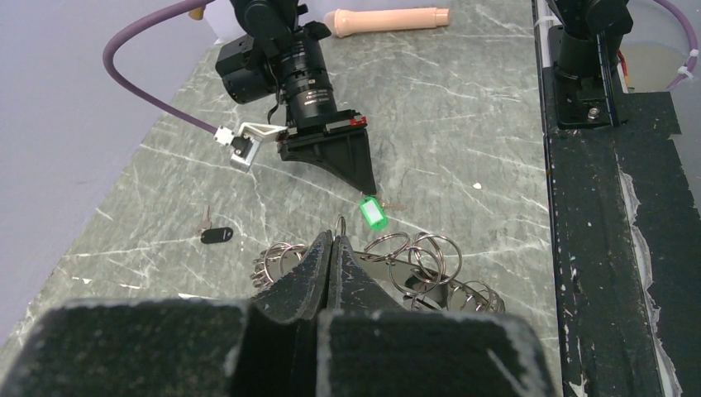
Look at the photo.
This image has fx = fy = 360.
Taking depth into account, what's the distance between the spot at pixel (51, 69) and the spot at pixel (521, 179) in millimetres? 713 millimeters
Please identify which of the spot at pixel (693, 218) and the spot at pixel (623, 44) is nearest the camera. the spot at pixel (693, 218)
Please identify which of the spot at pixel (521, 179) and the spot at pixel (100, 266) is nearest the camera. the spot at pixel (521, 179)
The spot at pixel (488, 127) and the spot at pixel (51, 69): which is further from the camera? the spot at pixel (51, 69)
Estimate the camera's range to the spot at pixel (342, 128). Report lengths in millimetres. 406 millimeters
